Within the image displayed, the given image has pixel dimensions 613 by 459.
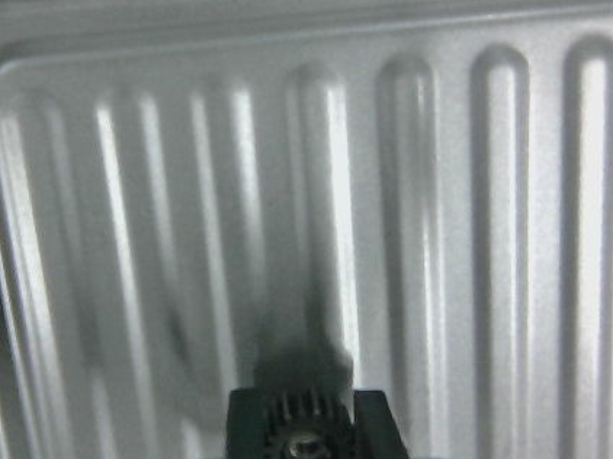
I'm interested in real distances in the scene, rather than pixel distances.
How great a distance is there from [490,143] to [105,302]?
95 mm

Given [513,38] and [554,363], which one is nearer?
[513,38]

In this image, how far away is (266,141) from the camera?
0.15 meters

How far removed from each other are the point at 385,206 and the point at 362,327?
3.0 cm

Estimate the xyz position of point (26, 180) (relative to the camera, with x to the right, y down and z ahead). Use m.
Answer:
(-0.062, -0.011, 0.145)

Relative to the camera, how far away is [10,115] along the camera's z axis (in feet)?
0.46

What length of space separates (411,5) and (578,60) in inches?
1.54

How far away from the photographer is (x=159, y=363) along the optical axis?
16.0cm

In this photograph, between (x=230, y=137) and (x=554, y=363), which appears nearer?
(x=230, y=137)

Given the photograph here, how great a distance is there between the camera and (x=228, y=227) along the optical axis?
15.3cm

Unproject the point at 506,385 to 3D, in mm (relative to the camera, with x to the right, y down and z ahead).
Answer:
(48, 38, 170)

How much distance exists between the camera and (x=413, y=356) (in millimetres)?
166

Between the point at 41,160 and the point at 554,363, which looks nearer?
the point at 41,160

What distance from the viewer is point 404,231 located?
0.16 meters

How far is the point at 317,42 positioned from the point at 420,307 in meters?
0.07

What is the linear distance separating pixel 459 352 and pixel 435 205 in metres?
0.04

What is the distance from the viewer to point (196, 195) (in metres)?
0.15

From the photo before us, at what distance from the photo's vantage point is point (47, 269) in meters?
0.15

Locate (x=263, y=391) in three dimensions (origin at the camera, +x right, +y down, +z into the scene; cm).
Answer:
(-1.0, 3.9, 16.4)

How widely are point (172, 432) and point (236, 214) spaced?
5.7cm

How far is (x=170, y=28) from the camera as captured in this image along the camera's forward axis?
0.14 meters
